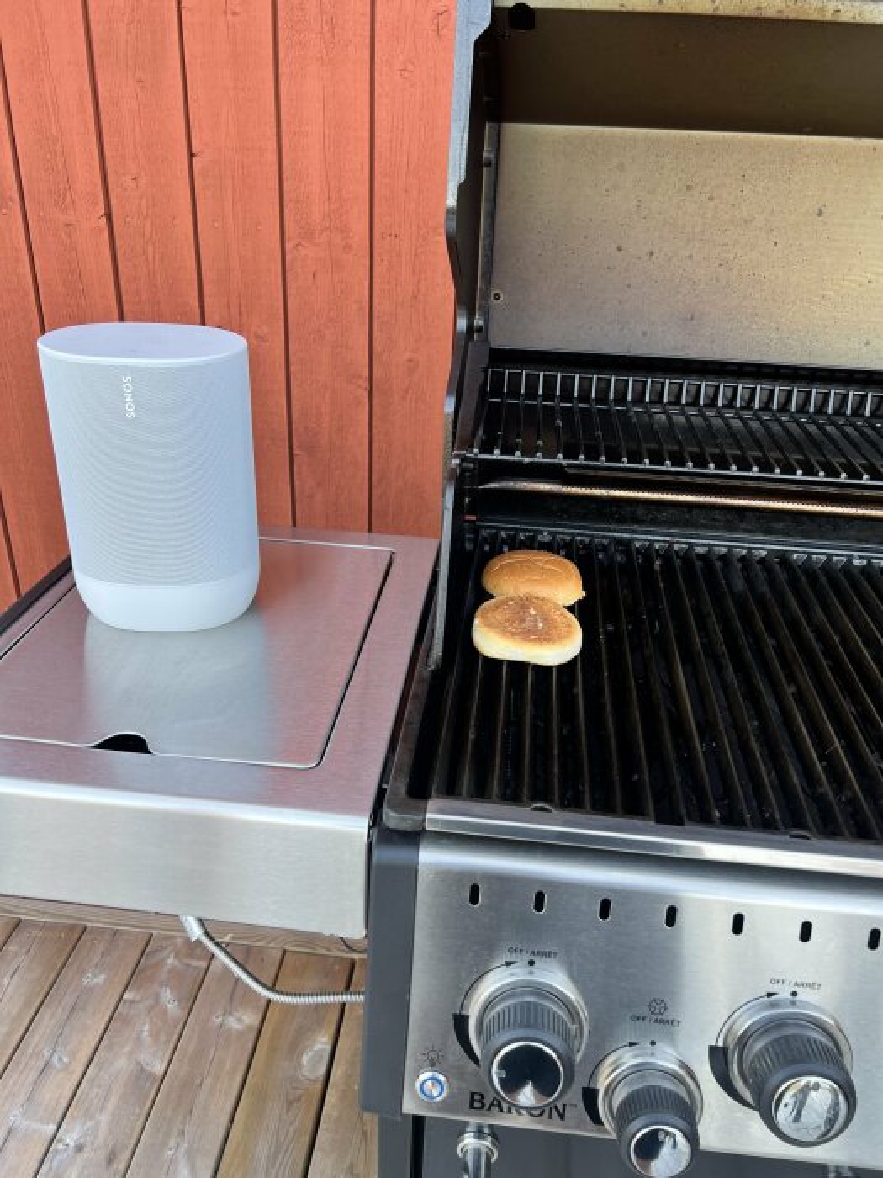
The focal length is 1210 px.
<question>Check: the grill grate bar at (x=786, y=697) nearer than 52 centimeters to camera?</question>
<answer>no</answer>
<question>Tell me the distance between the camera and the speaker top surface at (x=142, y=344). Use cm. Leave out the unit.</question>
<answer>96.8</answer>
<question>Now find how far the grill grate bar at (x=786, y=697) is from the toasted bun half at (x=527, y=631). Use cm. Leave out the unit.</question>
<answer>20.8</answer>
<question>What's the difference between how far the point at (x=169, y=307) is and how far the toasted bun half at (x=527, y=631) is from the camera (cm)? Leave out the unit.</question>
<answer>45.1</answer>
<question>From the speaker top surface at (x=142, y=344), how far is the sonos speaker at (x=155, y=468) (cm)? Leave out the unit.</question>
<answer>10.4</answer>
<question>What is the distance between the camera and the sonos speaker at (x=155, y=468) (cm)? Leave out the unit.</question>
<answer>95.2</answer>
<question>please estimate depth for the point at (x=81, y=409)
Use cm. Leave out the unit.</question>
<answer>93.6</answer>
